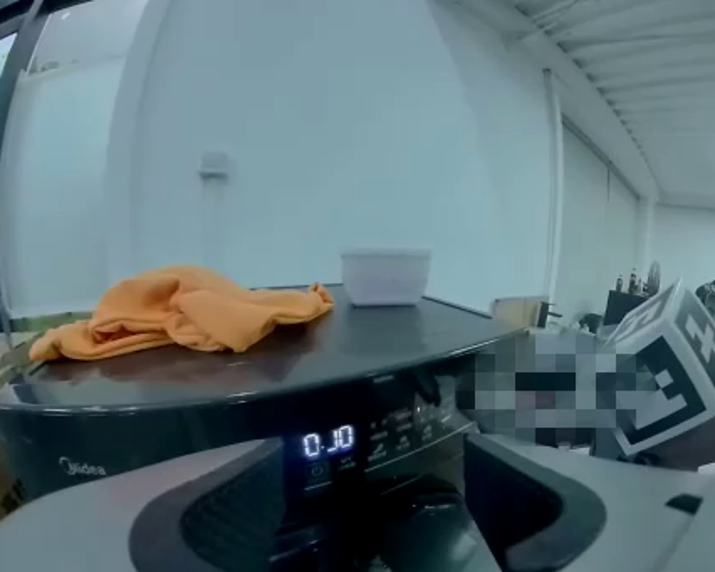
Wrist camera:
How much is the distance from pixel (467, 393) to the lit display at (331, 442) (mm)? approximately 149mm
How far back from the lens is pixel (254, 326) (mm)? approximately 215mm
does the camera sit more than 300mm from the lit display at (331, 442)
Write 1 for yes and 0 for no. 0
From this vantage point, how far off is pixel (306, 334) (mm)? approximately 282mm
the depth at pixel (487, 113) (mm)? approximately 1165mm
